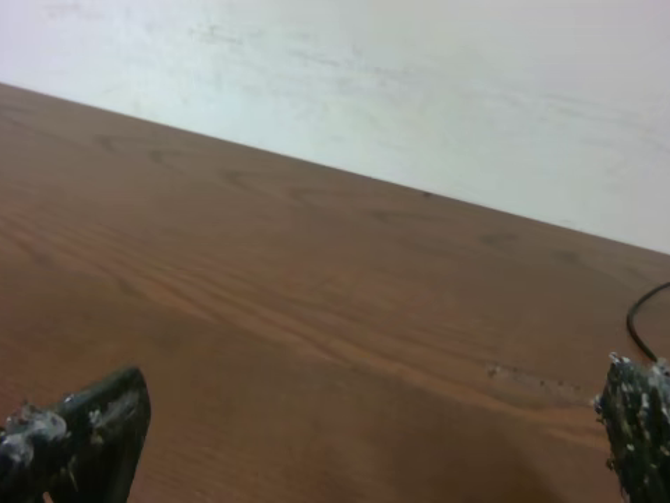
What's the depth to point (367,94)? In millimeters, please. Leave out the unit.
587
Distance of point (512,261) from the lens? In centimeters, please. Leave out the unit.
49.0
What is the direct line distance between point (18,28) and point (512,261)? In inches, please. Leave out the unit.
31.6
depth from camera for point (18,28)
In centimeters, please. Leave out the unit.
72.4
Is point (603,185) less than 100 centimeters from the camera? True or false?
true
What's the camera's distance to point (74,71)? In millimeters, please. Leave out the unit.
727
